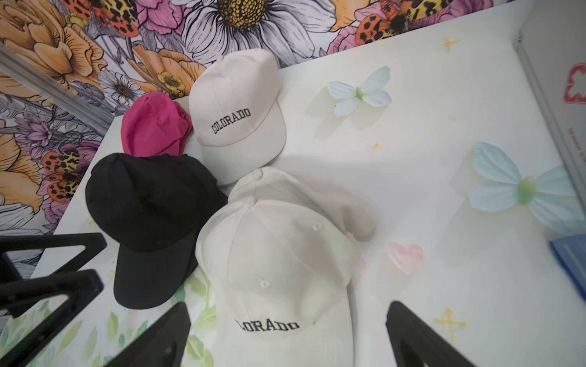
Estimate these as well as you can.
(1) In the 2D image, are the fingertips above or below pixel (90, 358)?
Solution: In the 2D image, the fingertips are above pixel (90, 358).
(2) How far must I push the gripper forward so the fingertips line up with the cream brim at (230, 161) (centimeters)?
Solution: 30.5cm.
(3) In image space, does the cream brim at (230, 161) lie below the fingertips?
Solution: No.
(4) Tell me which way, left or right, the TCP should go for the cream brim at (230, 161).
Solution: Left, as far as I can tell.
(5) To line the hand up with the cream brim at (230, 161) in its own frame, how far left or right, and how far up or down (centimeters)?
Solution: It's 11.0cm left and 3.7cm down in the gripper's frame.
